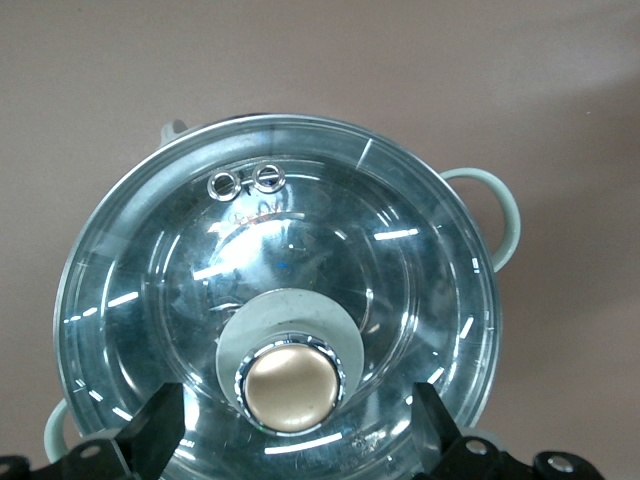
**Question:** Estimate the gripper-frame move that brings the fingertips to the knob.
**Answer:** 0.3 centimeters left, 0.3 centimeters up, 0.5 centimeters back

